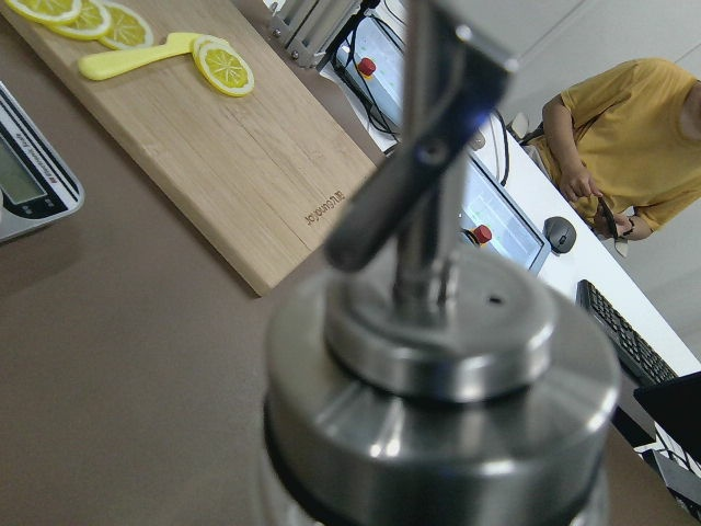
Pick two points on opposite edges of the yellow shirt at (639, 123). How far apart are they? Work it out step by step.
Physical span: about 53.7 cm
Edge pixels: (621, 63), (669, 220)
Span in pixels = sqrt((669 - 621)^2 + (220 - 63)^2) = 164 px
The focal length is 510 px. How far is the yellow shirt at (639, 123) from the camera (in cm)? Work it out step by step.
Depth = focal length * physical span / span in pixels = 510 * 53.7 / 164 = 167.0 cm
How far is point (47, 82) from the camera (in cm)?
38.8
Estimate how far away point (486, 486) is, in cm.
11.3
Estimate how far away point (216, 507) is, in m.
0.314
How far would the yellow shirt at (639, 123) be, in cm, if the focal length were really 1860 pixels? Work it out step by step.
Depth = focal length * physical span / span in pixels = 1860 * 53.7 / 164 = 609.0 cm
